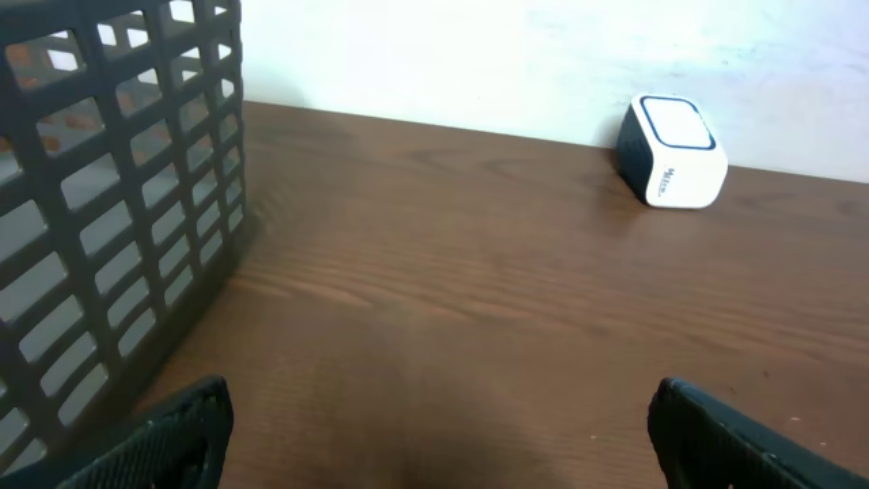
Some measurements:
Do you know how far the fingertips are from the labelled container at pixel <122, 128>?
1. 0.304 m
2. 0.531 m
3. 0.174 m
3
